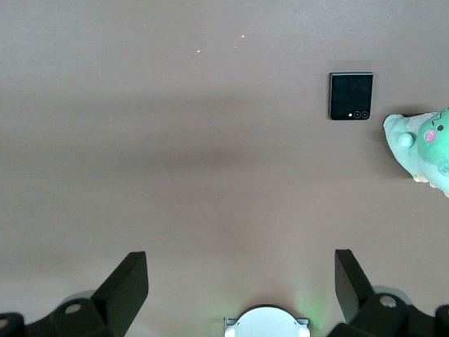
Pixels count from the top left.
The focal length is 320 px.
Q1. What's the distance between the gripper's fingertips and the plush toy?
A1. approx. 36.8 cm

